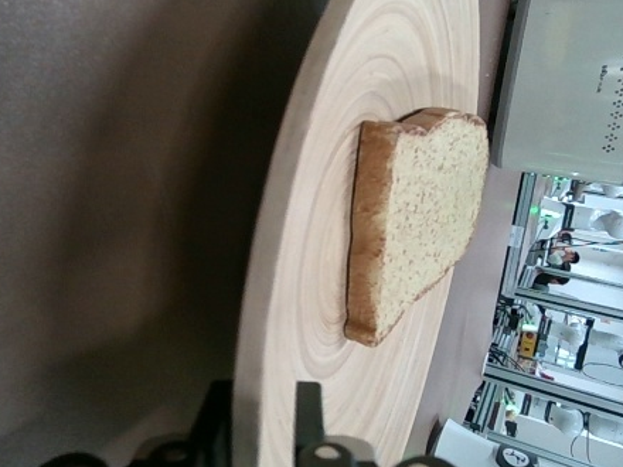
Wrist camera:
Could you estimate how far the toaster at (586, 79) is from the camera? approx. 66.1 centimetres
What's the depth to pixel (370, 406)? approx. 32.3 centimetres
how far away is pixel (306, 290) from the camera in this shot approx. 22.9 centimetres
With pixel (156, 29) as zero, what's the depth of pixel (405, 122)? approx. 14.0 centimetres
I need to know which is nearer the camera, pixel (146, 75) or pixel (492, 443). pixel (146, 75)
In three-dimensional space, how far apart are the toaster at (586, 79) and pixel (404, 225)? approx. 50.8 centimetres
Report the depth value at pixel (404, 225). approx. 28.1 centimetres
